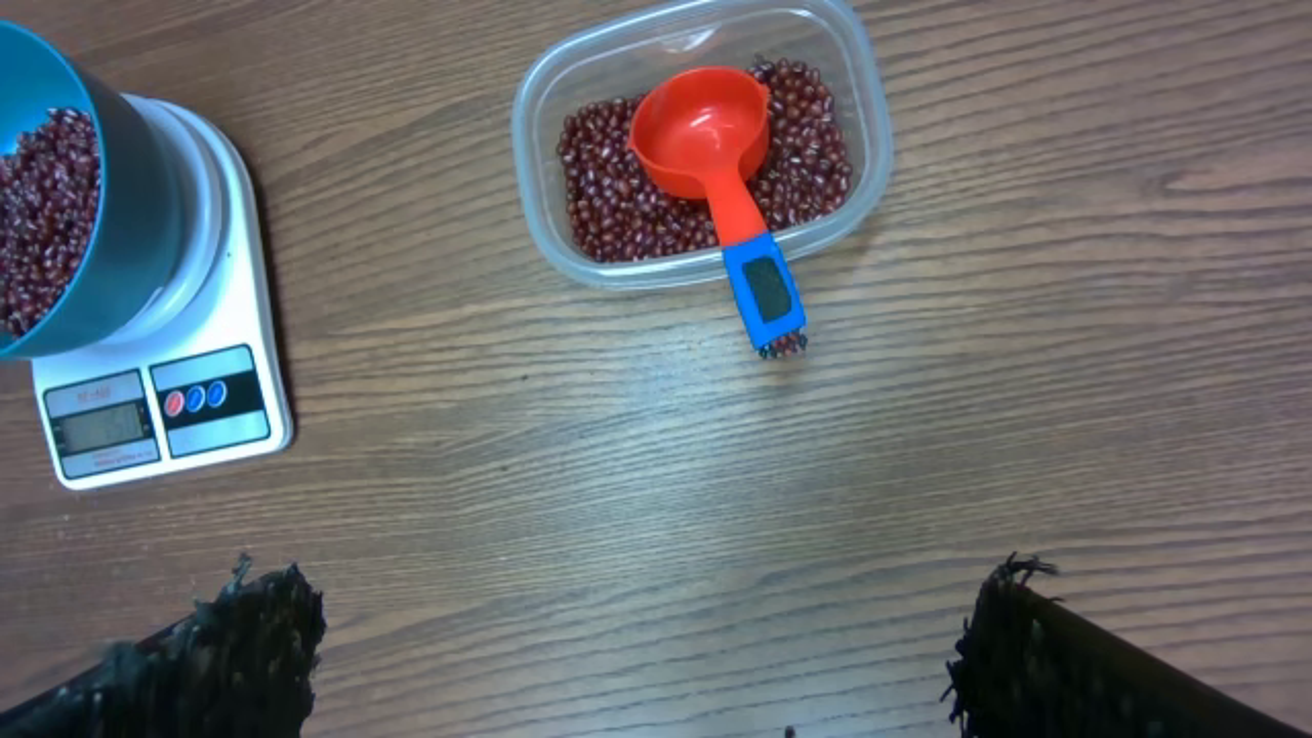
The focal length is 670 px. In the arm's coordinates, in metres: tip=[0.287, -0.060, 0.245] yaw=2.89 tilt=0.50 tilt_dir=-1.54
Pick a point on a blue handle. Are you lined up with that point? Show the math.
Blue handle: at (767, 296)
Spot straight below the gripper: (723, 457)
Error right in the picture ≈ 0.020 m
Error up in the picture ≈ 0.070 m
Picture right, in the arm's axes = (cos(yaw), sin(yaw)) = (cos(2.89), sin(2.89)) = (-0.969, 0.249)
Picture up, in the arm's axes = (-sin(yaw), cos(yaw)) = (-0.249, -0.969)
Move = error right * picture right + error up * picture up = 0.020 * (-0.969, 0.249) + 0.070 * (-0.249, -0.969) = (-0.037, -0.063) m
Target = tip + move = (0.287, -0.060) + (-0.037, -0.063) = (0.250, -0.123) m
Distance to move = sqrt((-0.037)^2 + (-0.063)^2) = 0.073 m
Lined up (within 0.02 m)? 0.073 >= 0.02, so no
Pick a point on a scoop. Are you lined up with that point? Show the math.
Scoop: at (700, 132)
Spot straight below the gripper: (723, 457)
Error right in the picture ≈ -0.011 m
Error up in the picture ≈ 0.162 m
Picture right, in the arm's axes = (cos(yaw), sin(yaw)) = (cos(2.89), sin(2.89)) = (-0.969, 0.249)
Picture up, in the arm's axes = (-sin(yaw), cos(yaw)) = (-0.249, -0.969)
Move = error right * picture right + error up * picture up = -0.011 * (-0.969, 0.249) + 0.162 * (-0.249, -0.969) = (-0.030, -0.160) m
Target = tip + move = (0.287, -0.060) + (-0.030, -0.160) = (0.257, -0.220) m
Distance to move = sqrt((-0.030)^2 + (-0.160)^2) = 0.163 m
Lined up (within 0.02 m)? 0.163 >= 0.02, so no
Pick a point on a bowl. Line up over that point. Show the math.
Bowl: at (626, 54)
Spot straight below the gripper: (723, 457)
Error right in the picture ≈ -0.043 m
Error up in the picture ≈ 0.186 m
Picture right, in the arm's axes = (cos(yaw), sin(yaw)) = (cos(2.89), sin(2.89)) = (-0.969, 0.249)
Picture up, in the arm's axes = (-sin(yaw), cos(yaw)) = (-0.249, -0.969)
Move = error right * picture right + error up * picture up = -0.043 * (-0.969, 0.249) + 0.186 * (-0.249, -0.969) = (-0.005, -0.191) m
Target = tip + move = (0.287, -0.060) + (-0.005, -0.191) = (0.282, -0.251) m
Distance to move = sqrt((-0.005)^2 + (-0.191)^2) = 0.191 m
Lined up before the move (within 0.02 m)? 0.191 >= 0.02, so no
